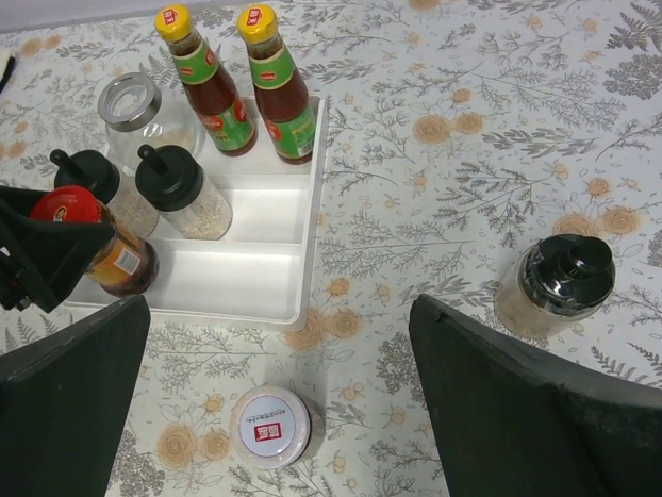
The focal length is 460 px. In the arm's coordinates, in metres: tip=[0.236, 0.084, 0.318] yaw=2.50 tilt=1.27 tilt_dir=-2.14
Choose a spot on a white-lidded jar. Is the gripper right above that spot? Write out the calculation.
White-lidded jar: pixel (272, 425)
Where the gripper would land: (357, 389)
Error right in the image ≈ -0.058 m
Error up in the image ≈ -0.032 m
Image right, in the arm's axes = (cos(yaw), sin(yaw)) = (cos(2.50), sin(2.50)) = (-0.801, 0.598)
Image up, in the arm's axes = (-sin(yaw), cos(yaw)) = (-0.598, -0.801)
Move = error right × image right + error up × image up = -0.058 × (-0.801, 0.598) + (-0.032) × (-0.598, -0.801) = (0.066, -0.009) m
Goal = tip + move = (0.236, 0.084) + (0.066, -0.009) = (0.302, 0.075) m
Length of the move = √(0.066² + (-0.009)²) = 0.067 m
Lined up (within 0.02 m)? 0.067 ≥ 0.02, so no
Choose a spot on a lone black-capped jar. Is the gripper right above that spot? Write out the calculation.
Lone black-capped jar: pixel (563, 285)
Where the gripper would land: (357, 389)
Error right in the image ≈ 0.158 m
Error up in the image ≈ 0.056 m
Image right, in the arm's axes = (cos(yaw), sin(yaw)) = (cos(2.50), sin(2.50)) = (-0.801, 0.598)
Image up, in the arm's axes = (-sin(yaw), cos(yaw)) = (-0.598, -0.801)
Move = error right × image right + error up × image up = 0.158 × (-0.801, 0.598) + 0.056 × (-0.598, -0.801) = (-0.160, 0.050) m
Goal = tip + move = (0.236, 0.084) + (-0.160, 0.050) = (0.076, 0.134) m
Length of the move = √((-0.160)² + 0.050²) = 0.168 m
Lined up (within 0.02 m)? 0.168 ≥ 0.02, so no
